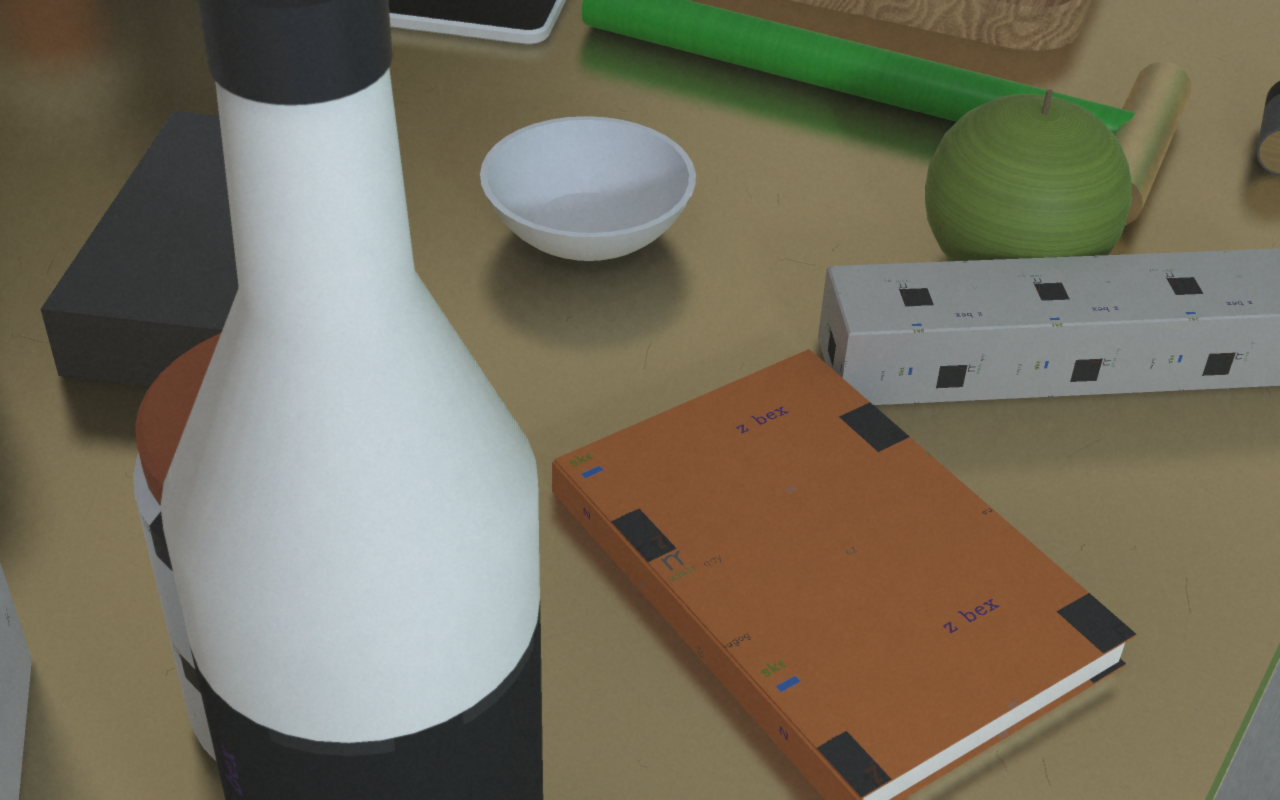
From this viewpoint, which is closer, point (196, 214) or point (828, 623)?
point (828, 623)

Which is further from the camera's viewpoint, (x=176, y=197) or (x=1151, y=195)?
(x=1151, y=195)

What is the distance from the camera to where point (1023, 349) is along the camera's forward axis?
2.065 feet

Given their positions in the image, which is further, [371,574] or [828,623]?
[828,623]

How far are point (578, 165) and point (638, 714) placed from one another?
0.30 m

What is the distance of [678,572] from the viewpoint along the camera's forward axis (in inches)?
21.69

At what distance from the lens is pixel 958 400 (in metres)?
0.64

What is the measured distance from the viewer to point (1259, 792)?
153.2 cm

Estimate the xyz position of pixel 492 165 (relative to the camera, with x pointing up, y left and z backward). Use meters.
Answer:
(0.101, 0.064, -0.710)

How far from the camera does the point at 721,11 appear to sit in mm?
823

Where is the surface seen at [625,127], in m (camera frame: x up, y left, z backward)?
(0.121, 0.006, -0.734)

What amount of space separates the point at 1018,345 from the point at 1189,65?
0.987ft

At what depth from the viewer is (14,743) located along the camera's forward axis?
49.7 centimetres

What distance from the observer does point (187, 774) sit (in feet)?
1.65

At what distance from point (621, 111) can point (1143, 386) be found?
0.29 m

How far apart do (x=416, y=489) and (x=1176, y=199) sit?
54.5cm

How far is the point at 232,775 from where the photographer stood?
1.181ft
